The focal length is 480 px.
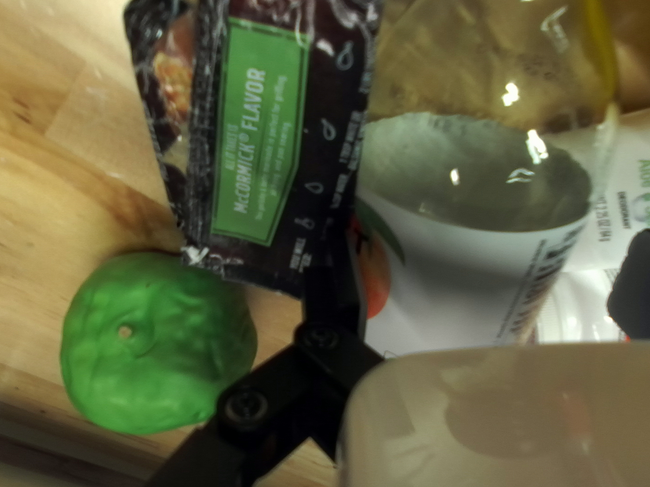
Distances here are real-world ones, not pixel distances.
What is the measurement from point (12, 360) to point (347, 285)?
219 mm

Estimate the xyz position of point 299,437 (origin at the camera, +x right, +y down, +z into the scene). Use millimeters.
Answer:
(-6, 41, 101)

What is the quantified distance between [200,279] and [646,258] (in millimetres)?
139

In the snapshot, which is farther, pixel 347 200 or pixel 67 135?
pixel 67 135

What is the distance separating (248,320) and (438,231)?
3.44 inches

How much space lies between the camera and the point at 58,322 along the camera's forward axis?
0.744 feet

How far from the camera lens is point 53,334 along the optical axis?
23.2 cm

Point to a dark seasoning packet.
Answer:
[262,135]

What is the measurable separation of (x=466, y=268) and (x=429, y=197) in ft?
0.073

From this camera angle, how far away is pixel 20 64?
0.500ft

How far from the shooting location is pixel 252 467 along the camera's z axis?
0.089 metres

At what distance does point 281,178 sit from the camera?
0.419 feet

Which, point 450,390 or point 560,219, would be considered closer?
point 450,390

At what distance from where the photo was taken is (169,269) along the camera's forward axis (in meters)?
0.173

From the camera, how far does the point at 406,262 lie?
139 millimetres

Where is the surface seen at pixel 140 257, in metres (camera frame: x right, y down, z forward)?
(-0.070, 0.005, 0.178)

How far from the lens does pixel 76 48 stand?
151mm

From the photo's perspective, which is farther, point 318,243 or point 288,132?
point 318,243
